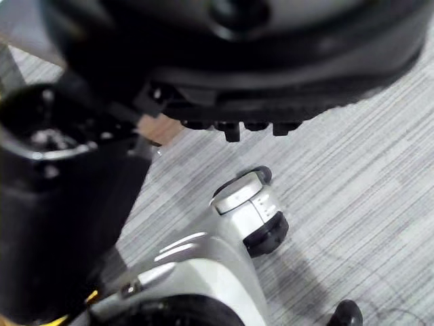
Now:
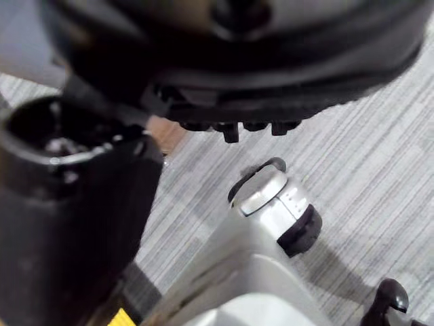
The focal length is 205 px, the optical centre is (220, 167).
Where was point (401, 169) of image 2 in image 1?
[378, 199]
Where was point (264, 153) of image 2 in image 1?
[254, 161]
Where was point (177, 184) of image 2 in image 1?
[166, 175]
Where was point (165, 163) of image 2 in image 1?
[159, 153]
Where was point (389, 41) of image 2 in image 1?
on the gripper
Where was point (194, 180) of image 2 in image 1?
[184, 175]
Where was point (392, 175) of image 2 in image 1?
[368, 203]
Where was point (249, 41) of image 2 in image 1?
on the gripper
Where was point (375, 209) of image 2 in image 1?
[347, 232]
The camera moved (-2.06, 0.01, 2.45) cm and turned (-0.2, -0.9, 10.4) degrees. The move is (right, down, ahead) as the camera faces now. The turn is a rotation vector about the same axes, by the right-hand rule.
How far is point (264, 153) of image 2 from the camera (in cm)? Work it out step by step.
Same point in image 1: (254, 161)
Lens distortion: small
Without the rotation = (254, 161) rotated by (0.2, 0.9, -10.4) degrees = (256, 154)
Disparity in x = 256 − 264 = -8 px, too small to triangulate
Estimated depth ≈ 62.0 cm
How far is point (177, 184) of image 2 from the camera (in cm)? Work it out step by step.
Same point in image 1: (166, 175)
Lens distortion: small
Without the rotation = (166, 175) rotated by (0.2, 0.9, -10.4) degrees = (172, 184)
Disparity in x = 172 − 177 = -5 px, too small to triangulate
Estimated depth ≈ 67.6 cm
